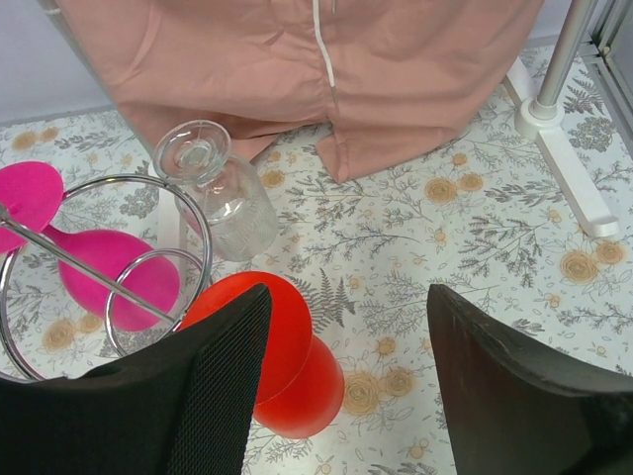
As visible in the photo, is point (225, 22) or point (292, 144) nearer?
point (225, 22)

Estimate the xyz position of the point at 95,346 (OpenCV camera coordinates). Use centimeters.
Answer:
(-25.7, 12.8, 51.7)

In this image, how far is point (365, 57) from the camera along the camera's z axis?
468mm

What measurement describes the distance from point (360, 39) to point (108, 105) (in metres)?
0.463

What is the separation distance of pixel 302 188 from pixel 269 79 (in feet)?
0.496

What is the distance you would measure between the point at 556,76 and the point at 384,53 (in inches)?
8.12

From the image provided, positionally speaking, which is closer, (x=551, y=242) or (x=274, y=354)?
(x=274, y=354)

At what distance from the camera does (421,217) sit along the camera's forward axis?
520 mm

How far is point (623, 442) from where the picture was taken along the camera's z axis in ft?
0.148

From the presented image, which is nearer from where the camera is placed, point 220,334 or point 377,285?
point 220,334

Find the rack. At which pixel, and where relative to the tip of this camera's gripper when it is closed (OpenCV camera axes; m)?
[76, 262], offset (-0.174, -0.003, 0.154)

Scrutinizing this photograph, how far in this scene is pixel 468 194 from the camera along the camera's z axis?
523 millimetres

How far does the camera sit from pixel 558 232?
18.81 inches

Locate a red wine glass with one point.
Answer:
(294, 347)

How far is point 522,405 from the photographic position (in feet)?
0.213

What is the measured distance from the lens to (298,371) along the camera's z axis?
0.223 metres

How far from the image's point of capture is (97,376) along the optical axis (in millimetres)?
75

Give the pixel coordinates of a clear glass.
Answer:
(228, 203)

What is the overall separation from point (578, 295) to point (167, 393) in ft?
1.588

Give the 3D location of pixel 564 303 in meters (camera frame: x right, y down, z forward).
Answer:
(0.268, 0.071, 0.439)
